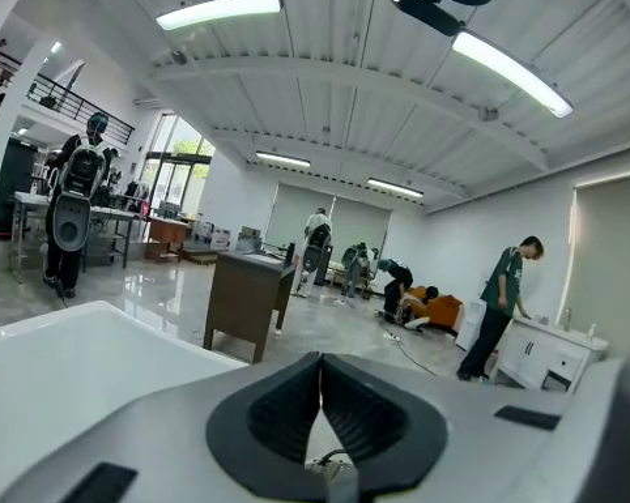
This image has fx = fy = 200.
1. Determine whether the point at (475, 272) or the point at (175, 131) is closer to the camera. Use a full sentence.
Checking the point at (475, 272) against the point at (175, 131), the one with less depth is the point at (475, 272).
2. Determine whether the point at (307, 73) or the point at (211, 252) is closer to the camera. Use a full sentence.
Checking the point at (307, 73) against the point at (211, 252), the one with less depth is the point at (307, 73).
3. Determine whether the point at (262, 139) or the point at (392, 204) is closer to the camera. Use a full sentence.
Checking the point at (262, 139) against the point at (392, 204), the one with less depth is the point at (262, 139).
